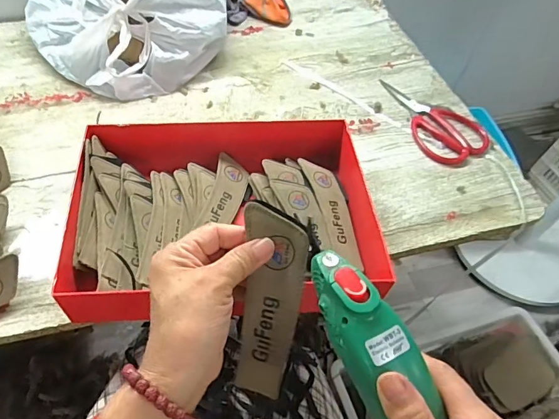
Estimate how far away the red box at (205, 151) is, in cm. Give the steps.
Endpoints: (51, 287), (393, 265)
True size ≈ 39.3 cm
Size in pixels = √((393 − 51)² + (287 − 265)²) = 343 px
Focal length ≈ 430 px
Depth = focal length × true size ÷ size in pixels = 430 × 39.3 ÷ 343 = 49.3 cm
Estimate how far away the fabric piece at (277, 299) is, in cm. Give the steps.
Endpoints: (277, 208), (265, 397)
True size ≈ 13.7 cm
Size in pixels = √((277 − 265)² + (397 − 208)²) = 189 px
Depth = focal length × true size ÷ size in pixels = 430 × 13.7 ÷ 189 = 31.2 cm
